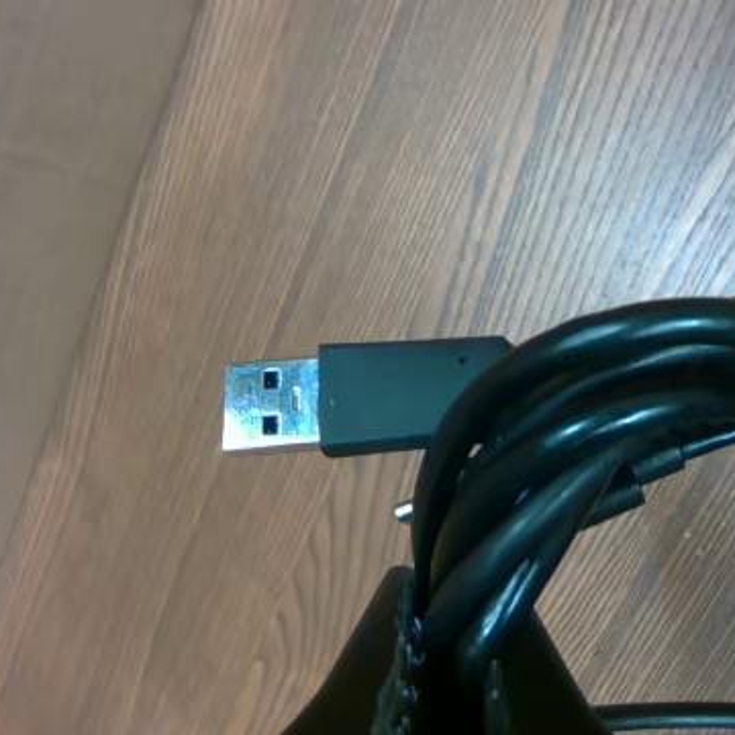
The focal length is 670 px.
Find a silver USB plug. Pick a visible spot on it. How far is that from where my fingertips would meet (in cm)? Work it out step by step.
Where the fingertips would meet: at (458, 603), depth ≈ 9.5 cm
Silver USB plug: at (270, 388), depth ≈ 8.3 cm
Forward = object depth - fingertip depth = 8.3 - 9.5 = -1.2 cm
Right of the fingertips ≈ -2.4 cm
Down from the fingertips ≈ -3.1 cm
Straight-line distance = √(forward² + right² + down²) = √((-1.2)² + (-2.4)² + (-3.1)²) = 4.1 cm
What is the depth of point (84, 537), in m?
0.53
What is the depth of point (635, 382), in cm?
7.9
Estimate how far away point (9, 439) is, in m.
0.52
